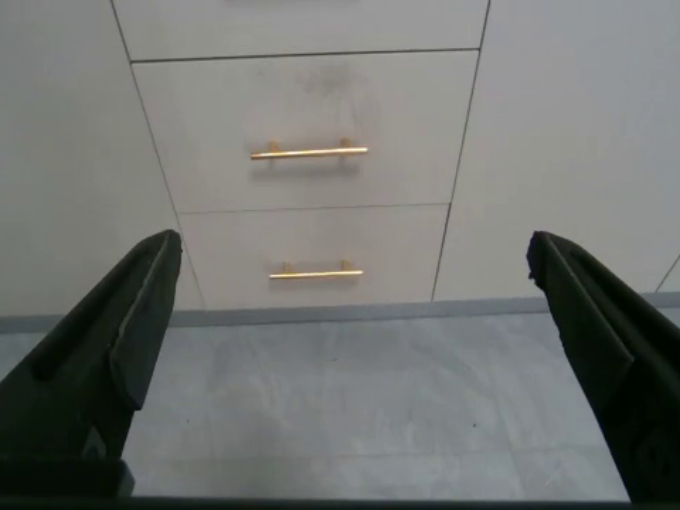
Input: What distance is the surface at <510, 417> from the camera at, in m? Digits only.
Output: 0.796
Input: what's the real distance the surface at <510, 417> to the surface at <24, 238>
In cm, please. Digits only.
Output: 87.1
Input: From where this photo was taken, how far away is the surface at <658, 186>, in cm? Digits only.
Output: 74.8
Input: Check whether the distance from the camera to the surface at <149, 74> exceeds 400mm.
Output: Yep.
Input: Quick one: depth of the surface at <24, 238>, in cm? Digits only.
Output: 74.4
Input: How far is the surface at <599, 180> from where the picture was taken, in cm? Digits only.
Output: 73.3
